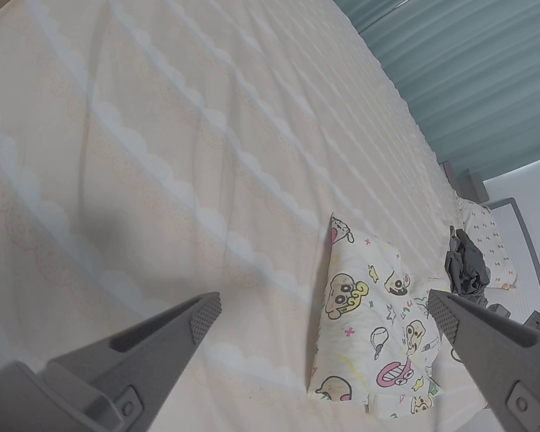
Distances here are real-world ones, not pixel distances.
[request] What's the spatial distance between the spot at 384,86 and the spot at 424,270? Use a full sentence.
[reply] The 3D distance between the spot at 384,86 and the spot at 424,270 comes to 773 mm.
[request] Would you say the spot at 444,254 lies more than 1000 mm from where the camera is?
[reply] No.
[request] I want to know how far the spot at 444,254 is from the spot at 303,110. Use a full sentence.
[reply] The actual distance between the spot at 444,254 and the spot at 303,110 is close to 659 mm.
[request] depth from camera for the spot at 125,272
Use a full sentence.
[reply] The photo places the spot at 125,272 at a depth of 130 mm.
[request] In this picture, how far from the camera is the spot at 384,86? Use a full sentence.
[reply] Along the camera's viewing axis, the spot at 384,86 is 763 mm out.
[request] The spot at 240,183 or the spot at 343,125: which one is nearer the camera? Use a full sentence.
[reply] Of the spot at 240,183 and the spot at 343,125, the one in front from the camera's view is the spot at 240,183.
